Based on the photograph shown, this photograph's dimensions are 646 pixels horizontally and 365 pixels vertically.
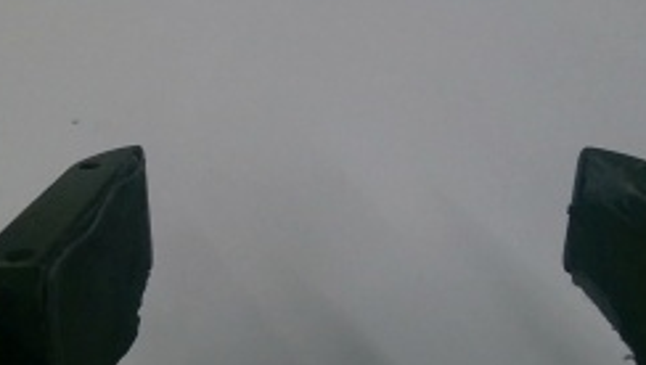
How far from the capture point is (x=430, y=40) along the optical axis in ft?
0.686

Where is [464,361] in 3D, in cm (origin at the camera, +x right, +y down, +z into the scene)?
(3.2, 4.1, 13.6)

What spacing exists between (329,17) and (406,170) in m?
0.074

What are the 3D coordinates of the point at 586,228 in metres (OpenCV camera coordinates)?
(0.042, 0.007, 0.093)

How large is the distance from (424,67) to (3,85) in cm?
13.5

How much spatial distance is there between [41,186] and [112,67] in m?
0.049

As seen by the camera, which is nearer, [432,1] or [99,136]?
[99,136]

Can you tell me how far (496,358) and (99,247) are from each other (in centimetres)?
9.9

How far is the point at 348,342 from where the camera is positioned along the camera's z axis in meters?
0.134

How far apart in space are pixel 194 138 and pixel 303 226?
4.2 cm

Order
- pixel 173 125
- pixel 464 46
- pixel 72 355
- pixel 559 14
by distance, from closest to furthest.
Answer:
pixel 72 355 < pixel 173 125 < pixel 464 46 < pixel 559 14

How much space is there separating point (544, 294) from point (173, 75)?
12.5 cm

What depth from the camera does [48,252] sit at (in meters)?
0.064

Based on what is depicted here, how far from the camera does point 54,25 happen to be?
0.186 metres

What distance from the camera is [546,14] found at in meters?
0.231

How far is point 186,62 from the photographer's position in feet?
0.602

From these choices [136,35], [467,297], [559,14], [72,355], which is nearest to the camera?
[72,355]

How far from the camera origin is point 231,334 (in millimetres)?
131

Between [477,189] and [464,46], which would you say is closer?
[477,189]

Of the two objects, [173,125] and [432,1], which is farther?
[432,1]

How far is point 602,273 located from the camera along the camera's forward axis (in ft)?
0.293

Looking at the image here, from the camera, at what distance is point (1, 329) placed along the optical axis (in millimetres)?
63

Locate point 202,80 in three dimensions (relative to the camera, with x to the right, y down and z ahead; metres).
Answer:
(-0.038, -0.032, 0.179)
